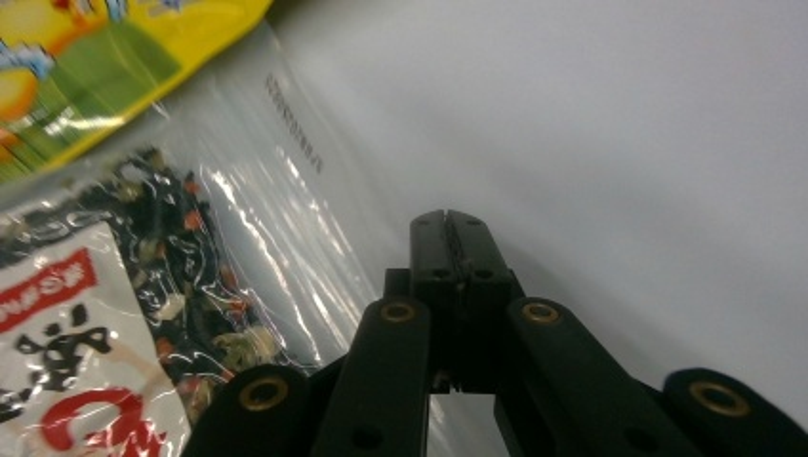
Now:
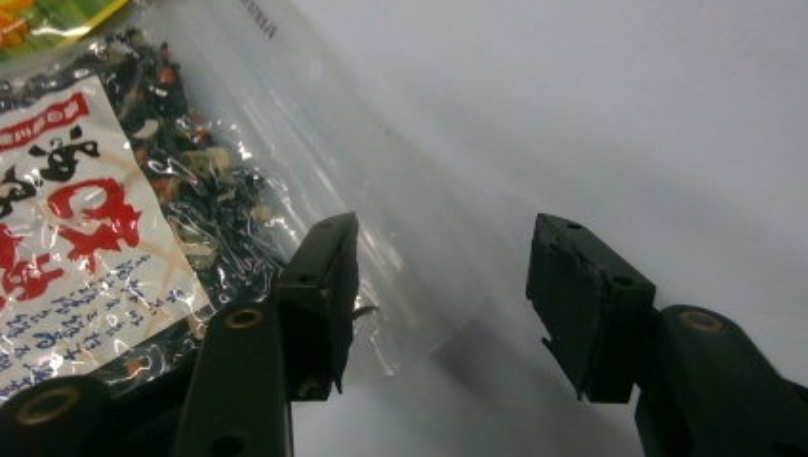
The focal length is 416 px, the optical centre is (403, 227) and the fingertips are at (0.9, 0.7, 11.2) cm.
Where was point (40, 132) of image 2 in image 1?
[32, 310]
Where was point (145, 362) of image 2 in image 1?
out of view
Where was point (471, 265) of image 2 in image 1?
out of view
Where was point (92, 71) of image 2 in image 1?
[99, 215]
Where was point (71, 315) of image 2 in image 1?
out of view
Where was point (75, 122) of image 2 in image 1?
[78, 297]
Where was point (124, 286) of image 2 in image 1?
out of view
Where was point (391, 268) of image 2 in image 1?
out of view
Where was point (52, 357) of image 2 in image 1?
out of view
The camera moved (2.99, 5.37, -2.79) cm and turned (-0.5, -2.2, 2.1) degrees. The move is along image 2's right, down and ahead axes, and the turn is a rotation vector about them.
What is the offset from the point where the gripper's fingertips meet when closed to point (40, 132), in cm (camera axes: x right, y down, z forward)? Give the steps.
Match in image 1: (32, 310)
Lens distortion: small
Corrected for the turn = (32, 310) rotated by (0.5, 2.2, -2.1) degrees = (63, 316)
Parallax in y = 316 - 132 = 184 px
Pixels from centre = 316 - 227 = 89 px
Depth = (focal length · move down - pixels from centre · move ahead) / parallax = (416 · 5.37 - 89 · (-2.79)) / 184 = (2233.92 - (-248.31)) / 184 = 2482.23 / 184 = 13.5 cm
Right of the camera = (x - centre x) · depth / focal length = (40 - 403) · 13.5 / 416 = -11.8 cm
Down from the camera = (y - centre y) · depth / focal length = (132 - 227) · 13.5 / 416 = -3.1 cm
Offset = (right, down, depth) - fingertips = (-11.8, -3.1, 13.5) - (0.9, 0.7, 11.2) = (-12.7, -3.8, 2.3) cm
Between the fingers? no
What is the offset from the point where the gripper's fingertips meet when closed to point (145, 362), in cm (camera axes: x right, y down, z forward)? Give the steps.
Match in image 1: out of view, so can't triangulate
Estimated depth ≈ 10.6 cm
Right of the camera = (x - centre x) · depth / focal length = (145 - 403) · 10.6 / 416 = -6.6 cm
Down from the camera = (y - centre y) · depth / focal length = (362 - 227) · 10.6 / 416 = 3.4 cm
Offset = (right, down, depth) - fingertips = (-6.6, 3.4, 10.6) - (0.9, 0.7, 11.2) = (-7.5, 2.7, -0.6) cm
Between the fingers? no
